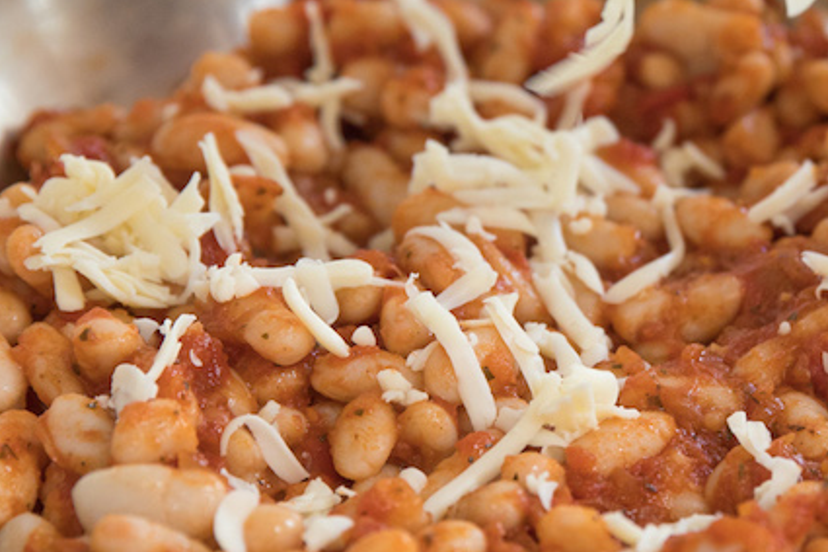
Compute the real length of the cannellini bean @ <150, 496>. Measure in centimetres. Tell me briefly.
close to 1.9 centimetres

